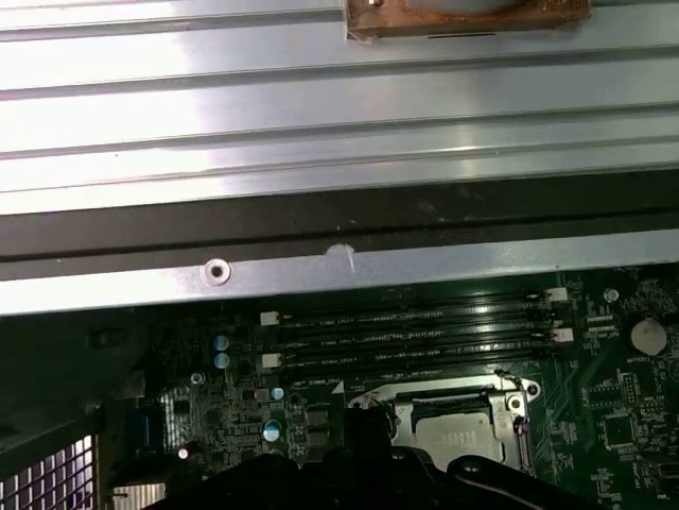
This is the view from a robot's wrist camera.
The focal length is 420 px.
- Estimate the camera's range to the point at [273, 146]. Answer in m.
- 0.266 meters
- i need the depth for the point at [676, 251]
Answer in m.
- 0.082 meters
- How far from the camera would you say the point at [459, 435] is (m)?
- 0.214 meters
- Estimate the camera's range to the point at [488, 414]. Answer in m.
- 0.218 meters
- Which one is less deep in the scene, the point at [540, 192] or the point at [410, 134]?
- The point at [540, 192]
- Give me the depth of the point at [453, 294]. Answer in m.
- 0.230 meters
